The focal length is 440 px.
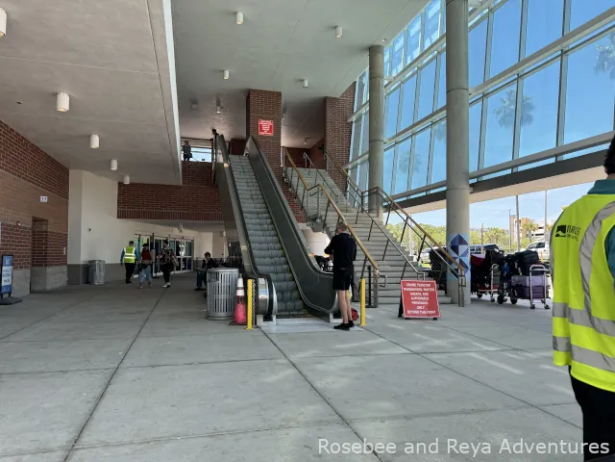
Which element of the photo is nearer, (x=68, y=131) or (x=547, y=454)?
(x=547, y=454)

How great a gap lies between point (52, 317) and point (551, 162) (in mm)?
11967

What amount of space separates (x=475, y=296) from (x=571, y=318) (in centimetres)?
1271

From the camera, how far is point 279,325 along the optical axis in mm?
7699

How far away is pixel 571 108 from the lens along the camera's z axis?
37.0 ft

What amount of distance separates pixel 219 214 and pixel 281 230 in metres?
9.62

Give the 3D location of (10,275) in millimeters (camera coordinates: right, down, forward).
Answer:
(-7206, 1083, 10680)

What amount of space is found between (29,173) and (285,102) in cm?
1209

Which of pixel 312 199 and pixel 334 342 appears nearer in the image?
pixel 334 342

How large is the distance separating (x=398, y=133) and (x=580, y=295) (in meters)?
18.9

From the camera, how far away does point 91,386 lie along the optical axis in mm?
4188

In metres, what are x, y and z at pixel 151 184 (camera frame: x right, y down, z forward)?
(-7.01, -2.09, 19.80)

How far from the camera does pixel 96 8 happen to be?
5.83 m

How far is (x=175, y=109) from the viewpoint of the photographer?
394 inches

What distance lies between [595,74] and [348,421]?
1129cm

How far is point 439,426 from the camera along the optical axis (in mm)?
3270

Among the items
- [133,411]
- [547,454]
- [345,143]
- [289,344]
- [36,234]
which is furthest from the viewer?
[345,143]

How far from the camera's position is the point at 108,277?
1852 centimetres

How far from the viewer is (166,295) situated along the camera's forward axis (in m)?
12.8

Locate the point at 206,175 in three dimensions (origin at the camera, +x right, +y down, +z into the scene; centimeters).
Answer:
(-471, -257, 2047)

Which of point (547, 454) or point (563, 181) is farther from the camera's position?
point (563, 181)

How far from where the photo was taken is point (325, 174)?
19.7 meters

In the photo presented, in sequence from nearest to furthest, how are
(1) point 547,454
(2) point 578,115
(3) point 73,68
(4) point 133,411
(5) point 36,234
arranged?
1. (1) point 547,454
2. (4) point 133,411
3. (3) point 73,68
4. (2) point 578,115
5. (5) point 36,234
